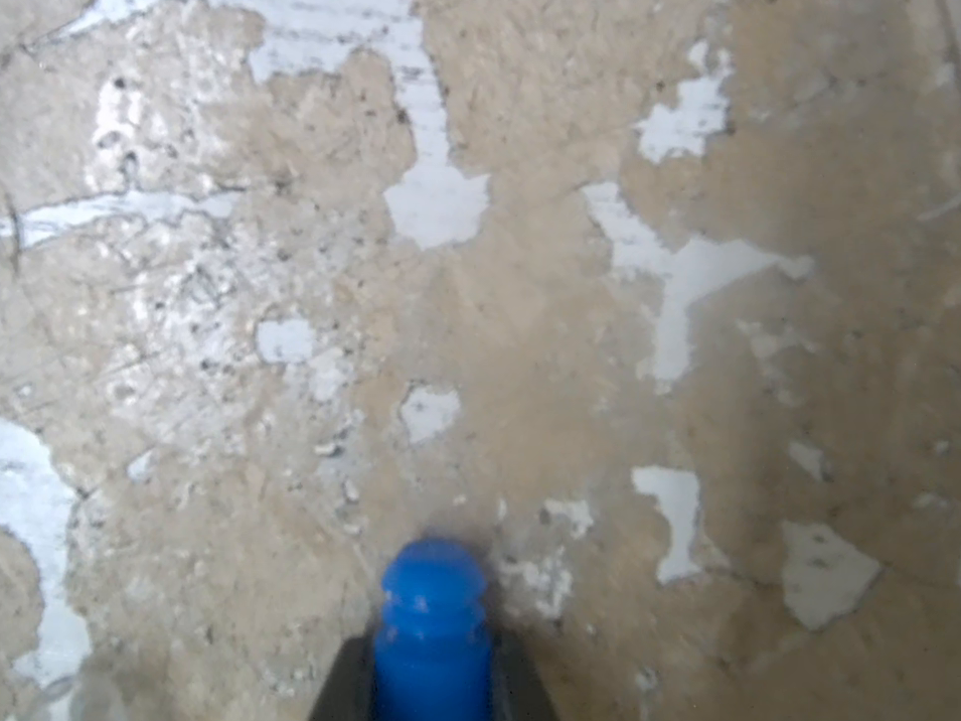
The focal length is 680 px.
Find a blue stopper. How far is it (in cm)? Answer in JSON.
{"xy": [433, 638], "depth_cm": 8.5}
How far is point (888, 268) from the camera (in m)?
0.092
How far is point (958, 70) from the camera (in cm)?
9.0
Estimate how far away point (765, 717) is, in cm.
9.8
